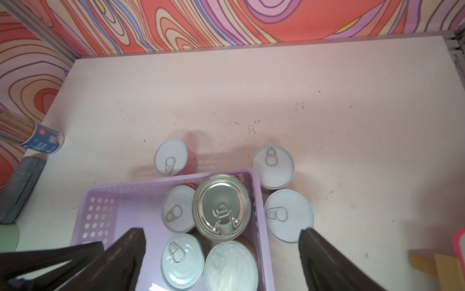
**Question:** In the direction the fingers point, how far is the small can at <221, 204> ahead of the jaws in centimeters? No need to be exact. Tell me briefly.
**Answer:** Roughly 11 centimetres.

